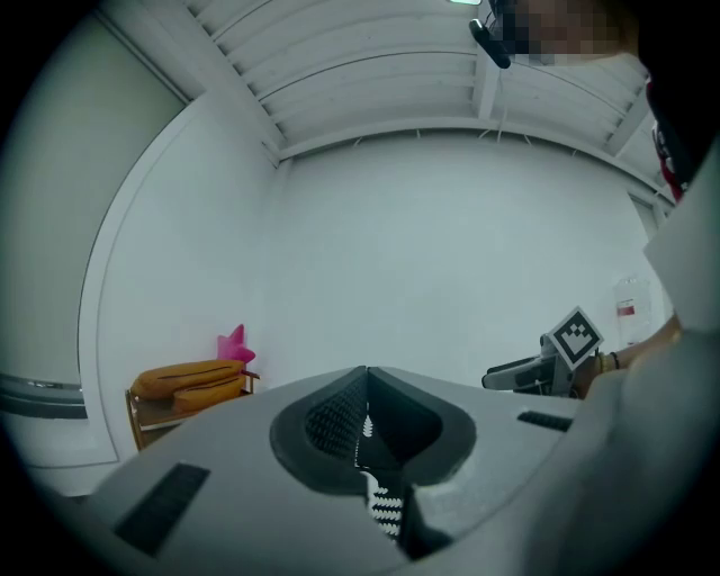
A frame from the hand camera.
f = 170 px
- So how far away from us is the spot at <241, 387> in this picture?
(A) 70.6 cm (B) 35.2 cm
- (A) 70.6 cm
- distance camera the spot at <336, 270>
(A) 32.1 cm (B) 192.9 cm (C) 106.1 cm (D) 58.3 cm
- (C) 106.1 cm
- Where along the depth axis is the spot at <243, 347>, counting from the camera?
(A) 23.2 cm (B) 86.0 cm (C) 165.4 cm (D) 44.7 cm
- (B) 86.0 cm
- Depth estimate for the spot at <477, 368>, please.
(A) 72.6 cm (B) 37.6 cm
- (A) 72.6 cm
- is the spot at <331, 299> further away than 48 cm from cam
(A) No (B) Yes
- (B) Yes
